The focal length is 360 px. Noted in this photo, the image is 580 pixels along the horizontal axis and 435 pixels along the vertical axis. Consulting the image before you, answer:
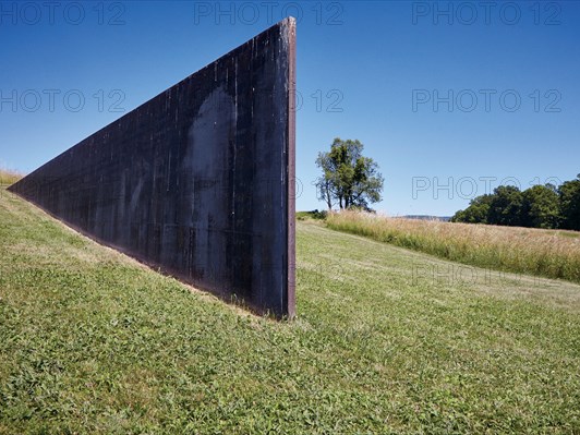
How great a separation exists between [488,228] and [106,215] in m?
15.7

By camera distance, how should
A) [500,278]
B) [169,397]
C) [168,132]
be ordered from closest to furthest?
[169,397] → [168,132] → [500,278]

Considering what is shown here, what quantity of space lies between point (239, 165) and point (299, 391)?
342 cm

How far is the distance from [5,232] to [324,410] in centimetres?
932

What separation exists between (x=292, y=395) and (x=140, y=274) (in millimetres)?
4419

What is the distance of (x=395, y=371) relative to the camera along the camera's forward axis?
3373 millimetres

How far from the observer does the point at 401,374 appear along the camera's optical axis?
10.9ft

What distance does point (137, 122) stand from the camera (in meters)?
8.83

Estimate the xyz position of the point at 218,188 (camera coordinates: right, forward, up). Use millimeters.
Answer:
(-1138, 5788, 471)

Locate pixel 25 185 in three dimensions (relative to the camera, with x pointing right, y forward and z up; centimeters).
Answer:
(-1612, 2245, 193)

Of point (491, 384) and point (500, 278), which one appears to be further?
point (500, 278)

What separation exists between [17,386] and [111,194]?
819cm

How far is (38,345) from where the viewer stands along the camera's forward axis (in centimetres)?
324

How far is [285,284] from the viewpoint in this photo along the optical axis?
4.54 m

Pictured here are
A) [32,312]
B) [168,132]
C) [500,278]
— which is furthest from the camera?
[500,278]

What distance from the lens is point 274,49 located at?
16.2 feet

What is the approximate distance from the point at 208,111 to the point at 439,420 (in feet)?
18.1

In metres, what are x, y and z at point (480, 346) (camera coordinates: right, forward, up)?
(2.32, 4.32, -1.57)

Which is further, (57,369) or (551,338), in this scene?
(551,338)

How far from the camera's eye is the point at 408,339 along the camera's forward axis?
427cm

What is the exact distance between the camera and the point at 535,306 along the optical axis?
680 centimetres

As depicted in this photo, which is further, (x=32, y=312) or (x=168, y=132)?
(x=168, y=132)

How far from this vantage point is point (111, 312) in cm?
418
